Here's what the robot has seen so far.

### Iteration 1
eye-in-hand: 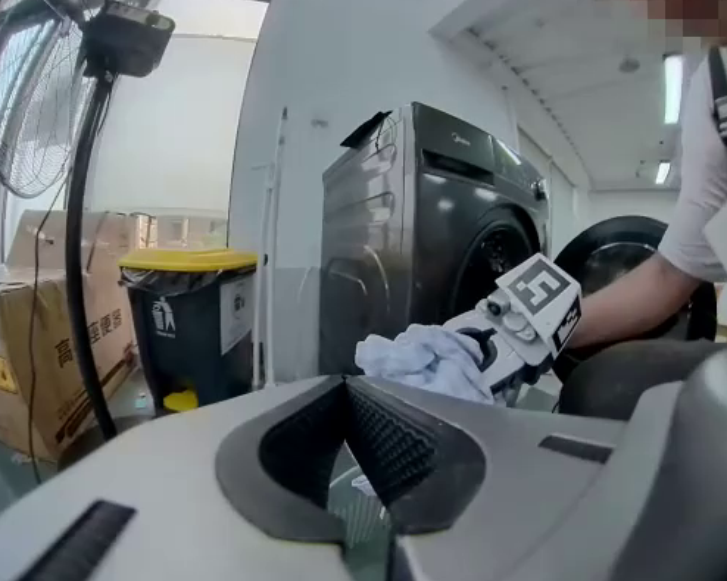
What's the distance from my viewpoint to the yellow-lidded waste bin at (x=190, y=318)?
20.1 inches
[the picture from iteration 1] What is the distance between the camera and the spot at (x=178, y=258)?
17.8 inches

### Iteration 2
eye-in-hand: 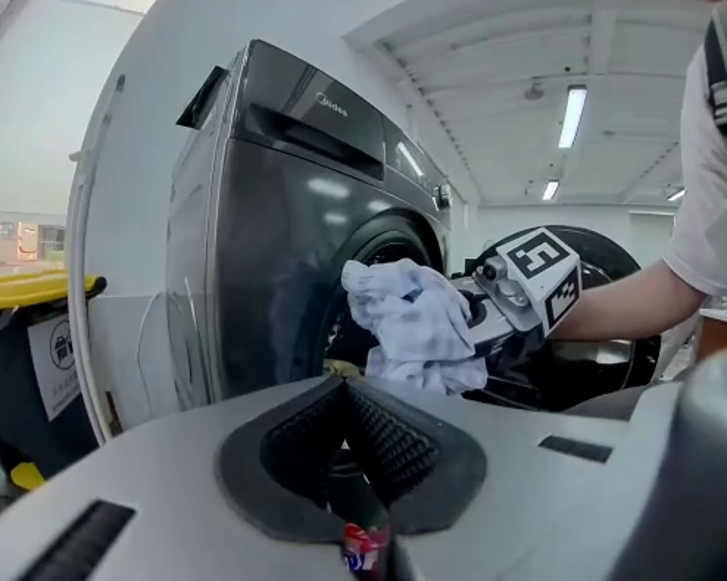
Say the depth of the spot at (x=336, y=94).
8.0 inches
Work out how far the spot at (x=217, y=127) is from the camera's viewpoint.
6.0 inches
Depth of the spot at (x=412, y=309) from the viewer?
6.9 inches
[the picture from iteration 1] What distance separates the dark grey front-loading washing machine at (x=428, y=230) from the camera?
13.4 inches
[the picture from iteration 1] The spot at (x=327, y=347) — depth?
28.9 inches
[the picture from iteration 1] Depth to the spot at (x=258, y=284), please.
23.5 inches
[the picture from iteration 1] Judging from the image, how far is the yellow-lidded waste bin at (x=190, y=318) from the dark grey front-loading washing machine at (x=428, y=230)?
24.5 inches
